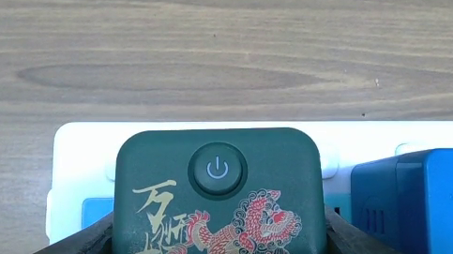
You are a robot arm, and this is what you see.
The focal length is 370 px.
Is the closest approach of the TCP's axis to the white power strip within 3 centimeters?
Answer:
nope
